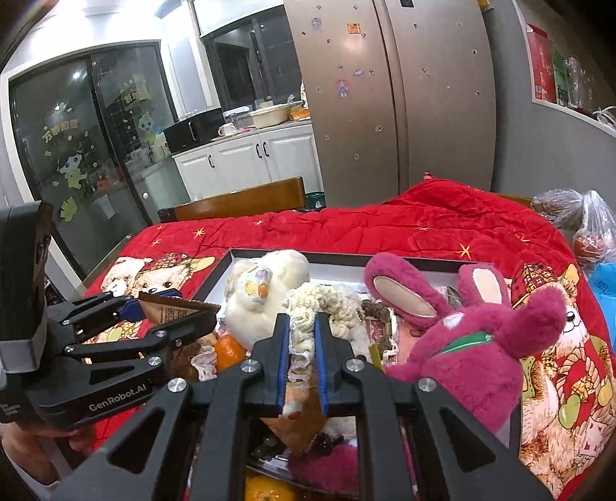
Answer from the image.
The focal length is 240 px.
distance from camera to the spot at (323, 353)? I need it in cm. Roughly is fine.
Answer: 9cm
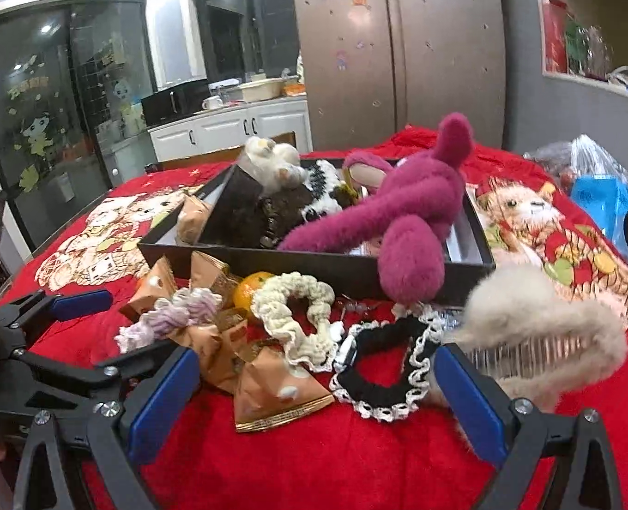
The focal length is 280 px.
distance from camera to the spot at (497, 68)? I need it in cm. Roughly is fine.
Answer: 82cm
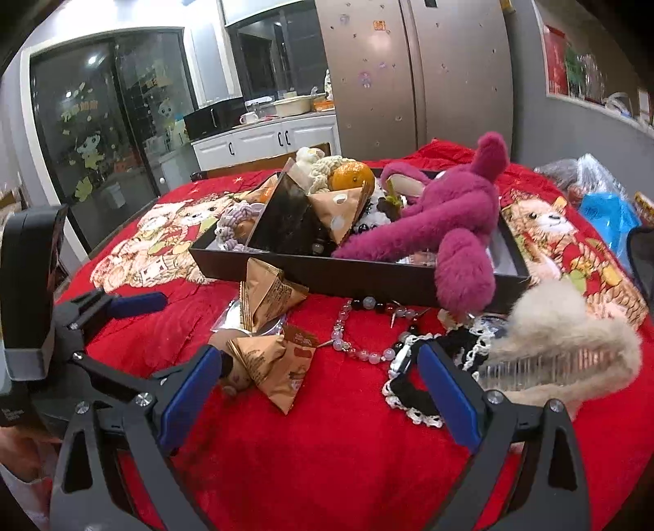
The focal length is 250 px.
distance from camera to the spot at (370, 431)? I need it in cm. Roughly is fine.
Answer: 12cm
